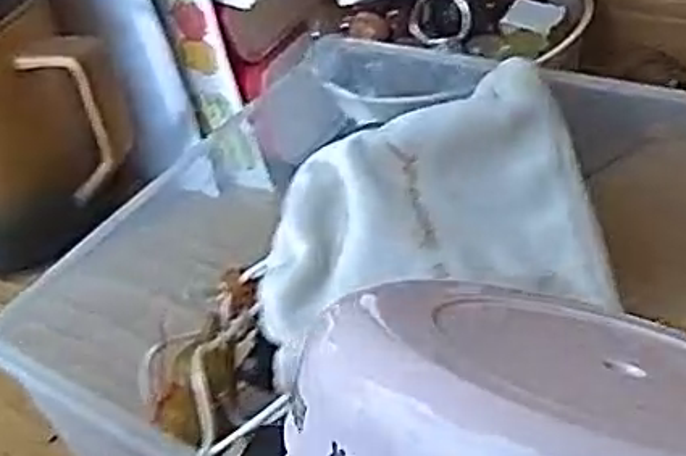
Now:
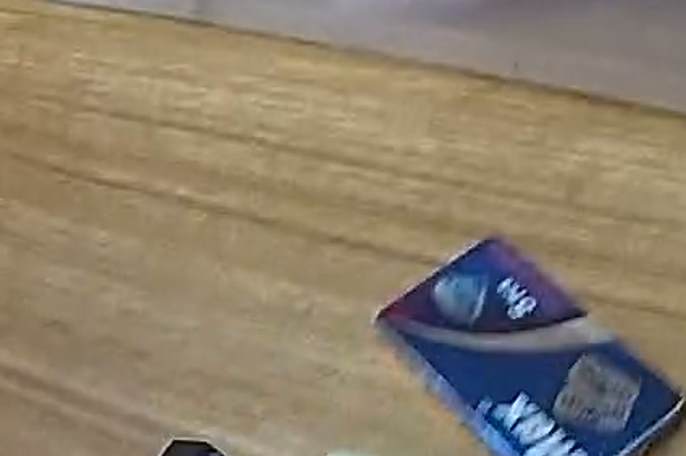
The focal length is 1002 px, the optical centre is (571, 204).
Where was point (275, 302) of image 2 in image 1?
out of view
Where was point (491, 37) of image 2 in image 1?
out of view
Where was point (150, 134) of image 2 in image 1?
out of view
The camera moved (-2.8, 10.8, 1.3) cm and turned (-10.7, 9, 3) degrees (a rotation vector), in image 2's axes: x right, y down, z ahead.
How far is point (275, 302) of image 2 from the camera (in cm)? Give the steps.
Same point in image 1: out of view, so can't triangulate
Estimated depth ≈ 17.6 cm
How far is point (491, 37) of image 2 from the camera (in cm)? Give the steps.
Same point in image 1: out of view, so can't triangulate
Estimated depth ≈ 20.2 cm
